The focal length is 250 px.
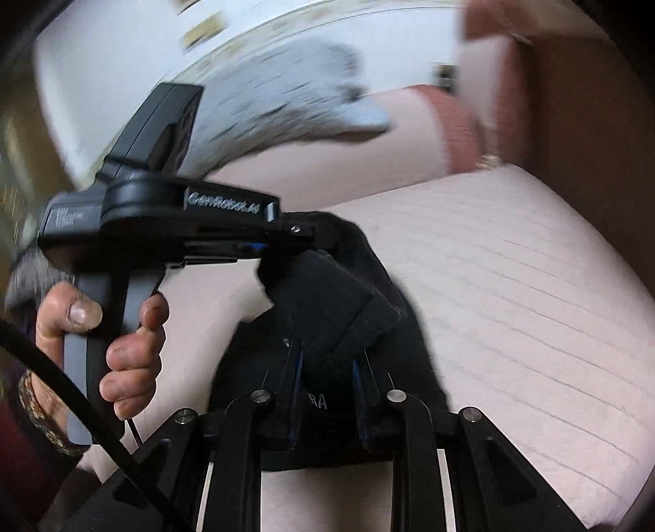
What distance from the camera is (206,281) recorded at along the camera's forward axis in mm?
493

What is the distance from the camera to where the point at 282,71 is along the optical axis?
45.7 centimetres

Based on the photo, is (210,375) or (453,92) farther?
(453,92)

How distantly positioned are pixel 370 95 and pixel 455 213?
408 millimetres

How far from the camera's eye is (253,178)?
0.587 meters

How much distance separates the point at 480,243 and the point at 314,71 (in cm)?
52.5

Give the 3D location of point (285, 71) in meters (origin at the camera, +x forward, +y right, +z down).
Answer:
(0.455, -0.096, -0.523)

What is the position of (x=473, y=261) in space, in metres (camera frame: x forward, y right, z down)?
(0.287, 0.195, -0.029)

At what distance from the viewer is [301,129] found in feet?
1.637

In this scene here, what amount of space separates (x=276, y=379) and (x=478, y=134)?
68.0 cm

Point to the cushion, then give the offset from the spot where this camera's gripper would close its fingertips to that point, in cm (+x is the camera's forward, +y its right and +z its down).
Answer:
(512, 286), offset (10.6, 22.0, -3.3)

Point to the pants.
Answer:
[327,303]

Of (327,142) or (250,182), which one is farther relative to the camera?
(250,182)

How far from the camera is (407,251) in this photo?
34.6cm

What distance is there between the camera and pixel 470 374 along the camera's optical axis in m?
0.190

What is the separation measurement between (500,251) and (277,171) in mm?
511

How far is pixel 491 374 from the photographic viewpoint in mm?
180

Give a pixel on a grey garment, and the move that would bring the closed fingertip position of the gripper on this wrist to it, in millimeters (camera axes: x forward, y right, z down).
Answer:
[287, 94], offset (317, -83, -460)

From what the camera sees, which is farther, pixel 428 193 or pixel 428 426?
pixel 428 193

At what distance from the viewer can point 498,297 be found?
0.235 meters
